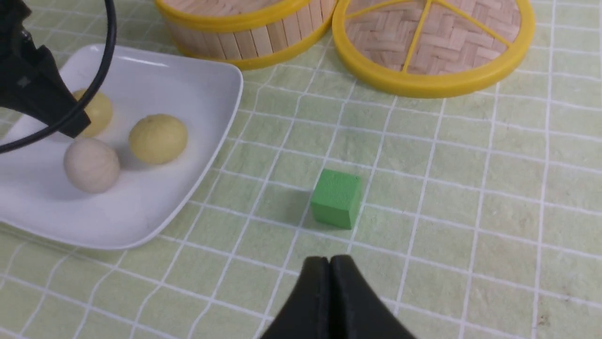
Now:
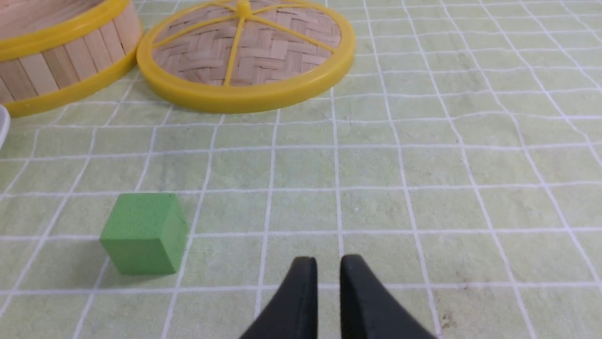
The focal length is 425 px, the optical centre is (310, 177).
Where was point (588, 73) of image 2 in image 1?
out of view
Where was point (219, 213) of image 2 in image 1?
[385, 189]
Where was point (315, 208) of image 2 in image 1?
[460, 203]
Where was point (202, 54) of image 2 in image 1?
[388, 36]
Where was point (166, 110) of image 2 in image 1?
[351, 84]
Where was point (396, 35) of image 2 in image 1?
[579, 26]
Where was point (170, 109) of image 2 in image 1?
[354, 83]
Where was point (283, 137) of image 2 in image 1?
[445, 133]
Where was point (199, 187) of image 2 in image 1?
[371, 164]
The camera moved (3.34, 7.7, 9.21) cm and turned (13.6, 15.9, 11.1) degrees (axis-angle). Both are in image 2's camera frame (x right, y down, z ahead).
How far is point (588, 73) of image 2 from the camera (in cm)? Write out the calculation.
In image 1: out of view, so can't triangulate
Depth ≈ 42.2 cm
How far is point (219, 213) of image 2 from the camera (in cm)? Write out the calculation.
In image 1: (385, 189)
Lens distortion: small
Without the rotation = (385, 189) rotated by (-13.6, -15.9, -11.1) degrees = (278, 288)
Shift in y = 288 − 213 = 75 px
Pixels from centre = 288 − 177 = 111 px
Depth = (focal length × move down − pixels from centre × move ahead) ÷ shift = (425 × 7.7 − 111 × 9.21) ÷ 75 = (3272.5 − 1022.31) ÷ 75 = 2250.19 ÷ 75 = 30.0 cm
